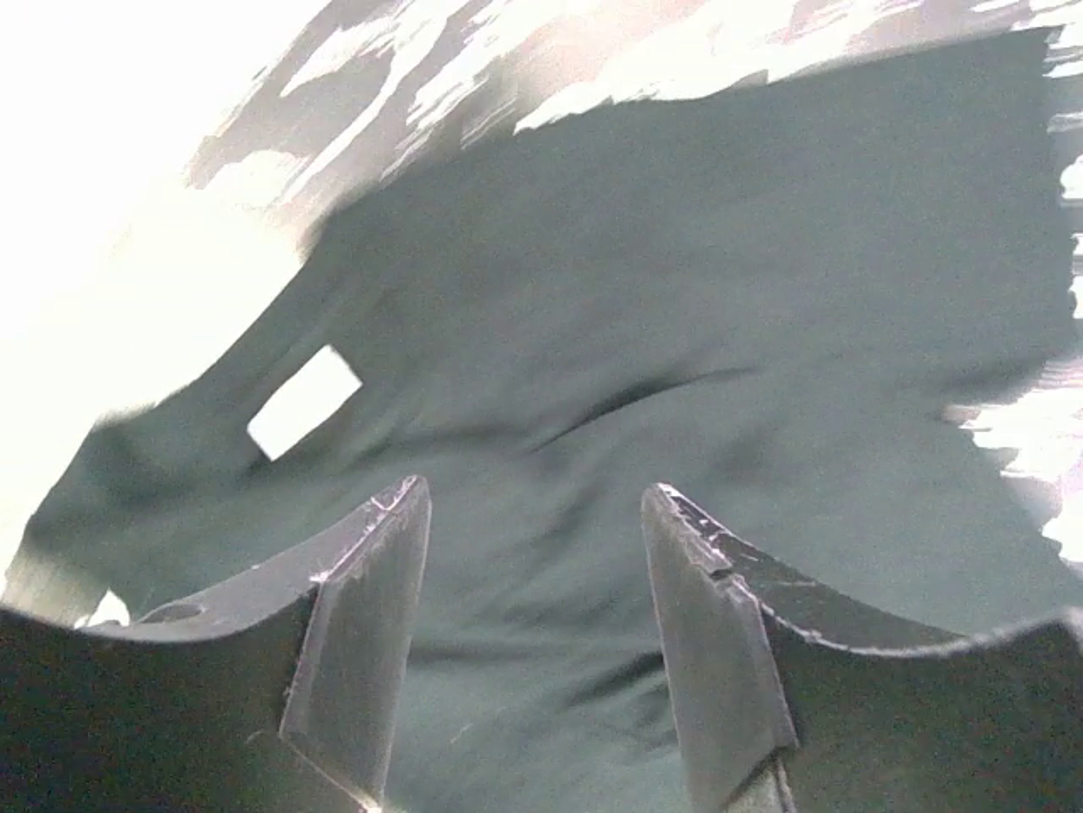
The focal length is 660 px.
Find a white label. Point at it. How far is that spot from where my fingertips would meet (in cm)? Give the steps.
Where the fingertips would meet: at (535, 498), depth ~ 14.9 cm
White label: at (305, 403), depth ~ 29.1 cm
Forward = object depth - fingertip depth = 29.1 - 14.9 = 14.2 cm
Right of the fingertips ~ -10.4 cm
Down from the fingertips ~ -2.3 cm
Distance = sqrt(forward**2 + right**2 + down**2) = sqrt(14.2**2 + (-10.4)**2 + (-2.3)**2) = 17.8 cm
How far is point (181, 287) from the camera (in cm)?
27.4
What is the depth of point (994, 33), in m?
0.330
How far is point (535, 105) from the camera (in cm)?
29.1
